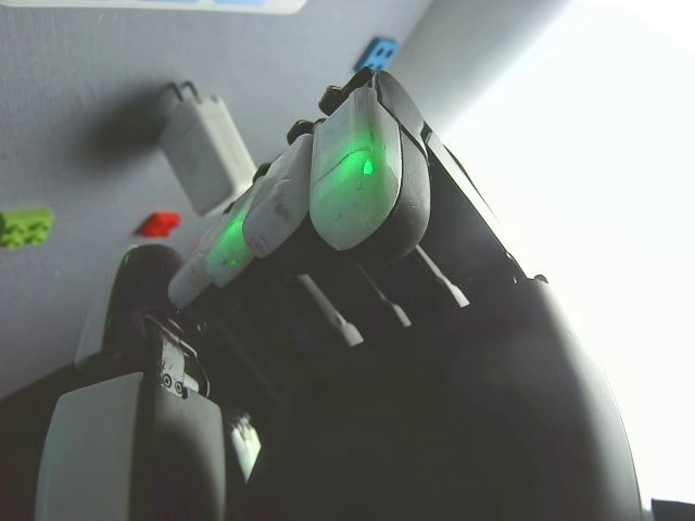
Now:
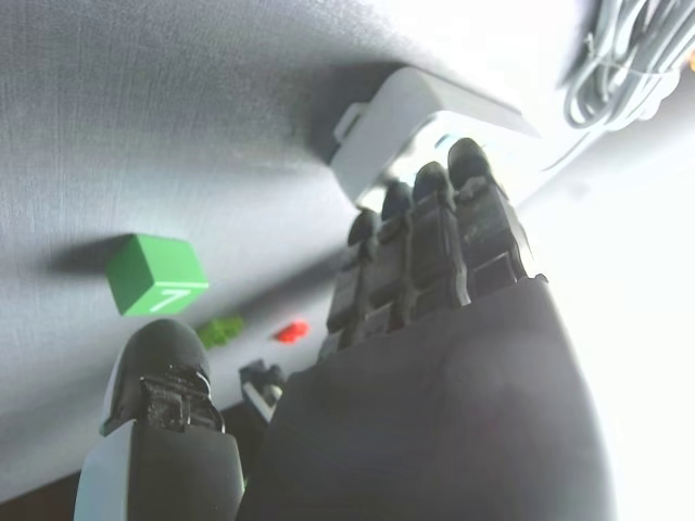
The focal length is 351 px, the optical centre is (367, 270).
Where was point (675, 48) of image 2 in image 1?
out of view
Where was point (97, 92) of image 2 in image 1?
out of view
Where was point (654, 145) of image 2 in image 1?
out of view
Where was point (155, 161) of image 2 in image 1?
out of view
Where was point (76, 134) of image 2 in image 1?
out of view
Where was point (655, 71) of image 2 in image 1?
out of view
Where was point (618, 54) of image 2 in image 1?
out of view
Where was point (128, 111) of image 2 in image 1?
out of view
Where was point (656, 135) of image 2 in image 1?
out of view
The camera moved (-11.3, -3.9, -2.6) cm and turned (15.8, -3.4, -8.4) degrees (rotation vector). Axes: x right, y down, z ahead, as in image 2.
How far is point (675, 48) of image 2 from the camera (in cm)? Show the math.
In image 1: out of view, so can't triangulate
Depth ≈ 18.9 cm
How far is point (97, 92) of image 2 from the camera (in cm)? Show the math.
In image 1: out of view, so can't triangulate
Depth ≈ 10.0 cm
